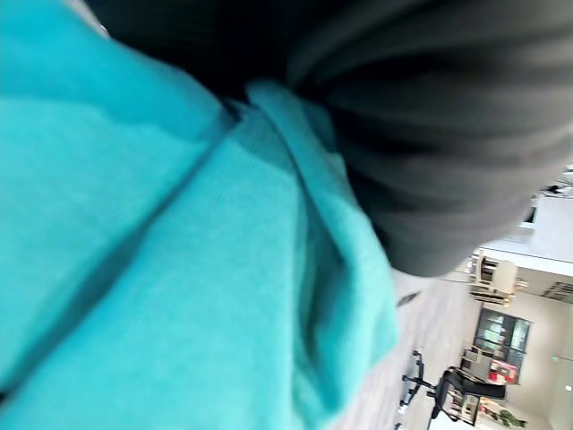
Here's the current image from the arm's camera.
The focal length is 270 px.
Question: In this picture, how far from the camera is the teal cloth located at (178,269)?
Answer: 6.3 centimetres

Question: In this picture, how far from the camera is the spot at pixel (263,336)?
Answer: 7.0 centimetres

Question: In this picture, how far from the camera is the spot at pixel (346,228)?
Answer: 6.9 centimetres

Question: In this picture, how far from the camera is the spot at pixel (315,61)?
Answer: 6.4 centimetres

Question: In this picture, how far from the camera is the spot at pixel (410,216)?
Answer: 7.6 centimetres

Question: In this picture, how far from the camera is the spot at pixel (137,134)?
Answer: 6.3 centimetres

